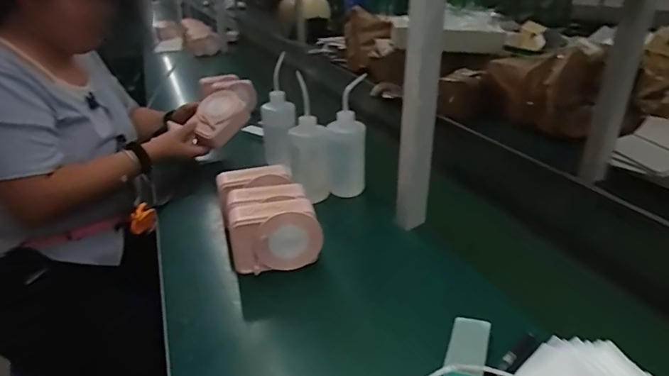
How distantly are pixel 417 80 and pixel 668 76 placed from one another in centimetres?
132.4

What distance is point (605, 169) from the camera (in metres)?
0.89

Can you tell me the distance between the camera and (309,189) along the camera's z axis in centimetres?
84.3

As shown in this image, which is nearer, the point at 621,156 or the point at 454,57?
the point at 621,156

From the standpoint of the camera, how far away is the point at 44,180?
31.06 inches

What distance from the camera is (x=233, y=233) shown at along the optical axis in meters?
0.63

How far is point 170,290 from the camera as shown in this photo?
64.5 cm

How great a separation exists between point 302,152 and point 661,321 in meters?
0.69

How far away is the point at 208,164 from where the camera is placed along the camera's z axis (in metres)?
1.06

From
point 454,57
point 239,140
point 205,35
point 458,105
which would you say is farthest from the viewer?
point 205,35

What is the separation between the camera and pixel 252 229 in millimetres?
625

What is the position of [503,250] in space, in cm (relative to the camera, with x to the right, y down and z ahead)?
(31.3, 11.5, 81.1)

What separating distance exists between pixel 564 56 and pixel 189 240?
1.06 meters

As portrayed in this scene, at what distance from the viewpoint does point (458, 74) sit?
1296 mm

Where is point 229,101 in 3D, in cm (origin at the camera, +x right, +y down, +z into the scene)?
(-25.9, -21.5, 108.4)

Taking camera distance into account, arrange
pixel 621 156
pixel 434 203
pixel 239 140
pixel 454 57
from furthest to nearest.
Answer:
pixel 454 57 → pixel 239 140 → pixel 621 156 → pixel 434 203

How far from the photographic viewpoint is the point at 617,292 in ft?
2.61

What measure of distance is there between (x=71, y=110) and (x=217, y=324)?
0.54m

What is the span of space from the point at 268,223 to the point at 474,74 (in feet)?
3.12

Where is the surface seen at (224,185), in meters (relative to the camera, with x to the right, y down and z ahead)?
(-0.183, -0.004, 0.728)

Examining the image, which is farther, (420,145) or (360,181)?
(360,181)

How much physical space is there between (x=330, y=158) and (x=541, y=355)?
48.4 centimetres
